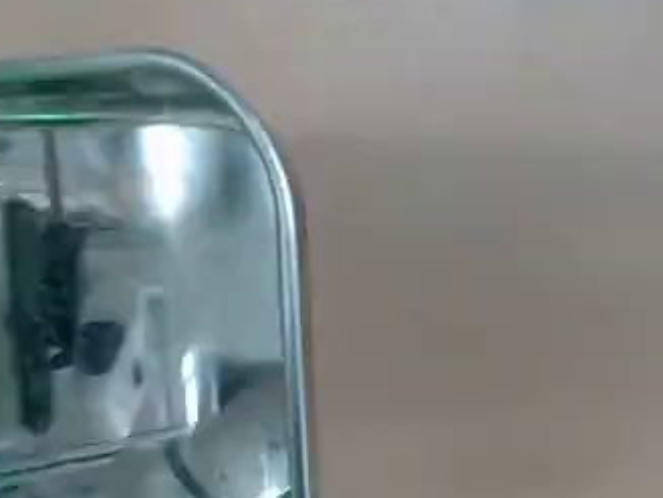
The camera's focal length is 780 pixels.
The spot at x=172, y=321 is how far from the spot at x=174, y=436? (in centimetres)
2.4
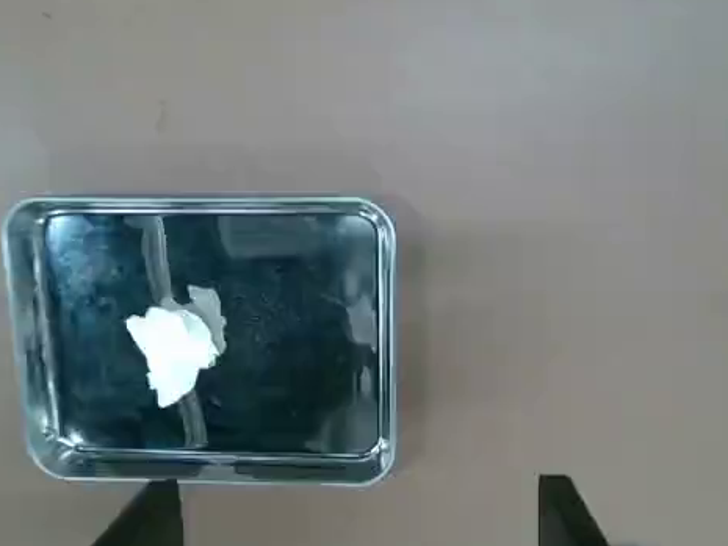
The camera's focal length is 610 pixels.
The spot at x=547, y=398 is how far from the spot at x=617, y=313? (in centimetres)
7.7
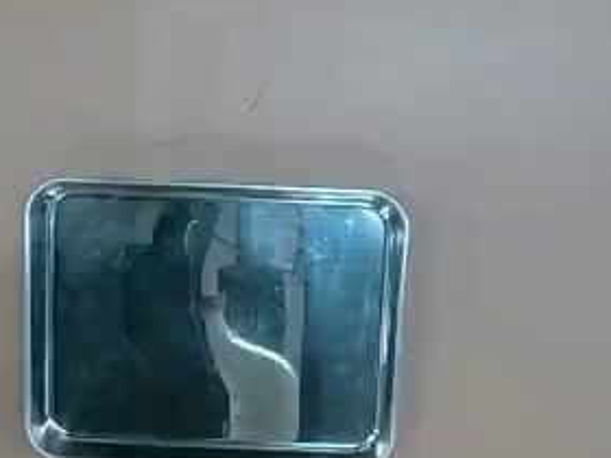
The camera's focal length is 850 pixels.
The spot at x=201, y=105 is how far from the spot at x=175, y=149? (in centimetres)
3.6
